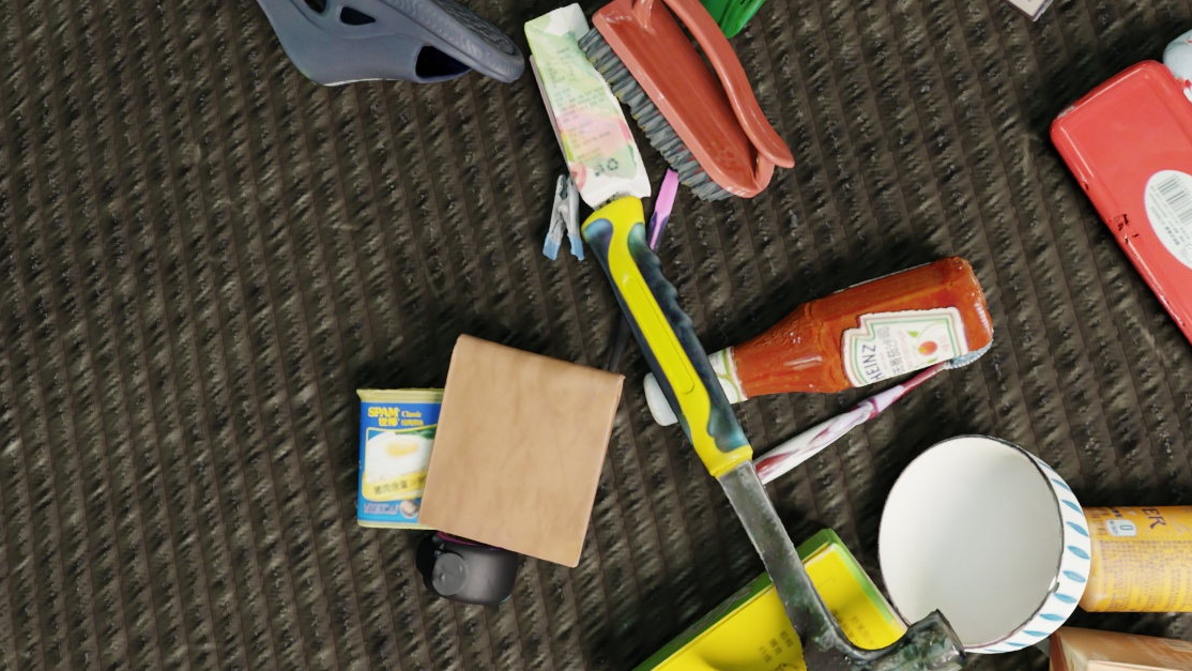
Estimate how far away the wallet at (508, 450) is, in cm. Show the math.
Endpoints: (539, 354), (492, 546)
Physical size ≈ 11.4 cm
Size in the image = √((539 - 492)² + (546 - 354)²) = 198 px
Focal length ≈ 980 px
Distance from the camera = focal length × physical size / size in the image = 980 × 11.4 / 198 = 56.4 cm
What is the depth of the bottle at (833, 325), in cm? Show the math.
Endpoints: (717, 378), (985, 298)
Physical size ≈ 16.9 cm
Size in the image = √((985 - 717)² + (378 - 298)²) = 280 px
Distance from the camera = focal length × physical size / size in the image = 980 × 16.9 / 280 = 59.1 cm
